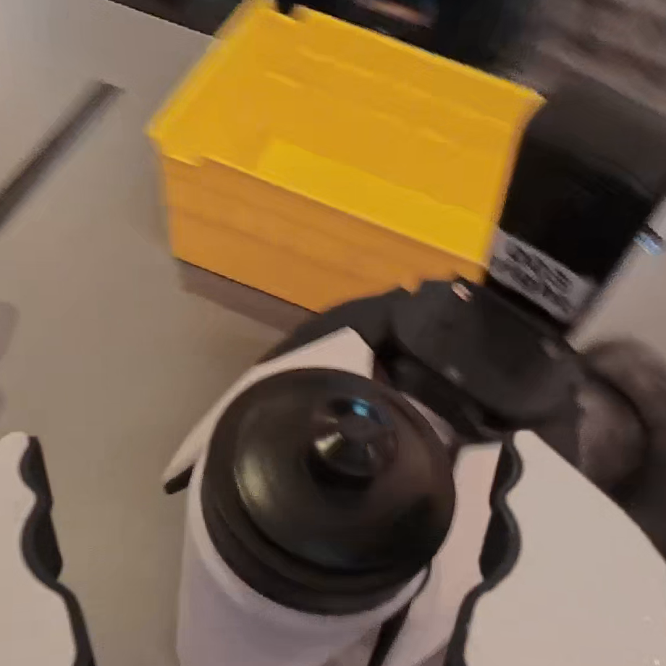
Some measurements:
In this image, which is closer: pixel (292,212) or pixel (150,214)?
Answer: pixel (292,212)
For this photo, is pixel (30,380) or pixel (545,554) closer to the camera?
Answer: pixel (545,554)
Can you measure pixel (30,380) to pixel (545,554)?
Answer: approx. 36.5 cm
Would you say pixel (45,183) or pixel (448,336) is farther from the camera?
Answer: pixel (45,183)
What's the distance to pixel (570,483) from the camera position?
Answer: approx. 10.4 cm
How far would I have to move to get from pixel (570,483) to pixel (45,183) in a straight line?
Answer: approx. 49.2 cm
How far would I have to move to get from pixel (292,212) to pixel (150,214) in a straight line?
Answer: approx. 15.6 cm
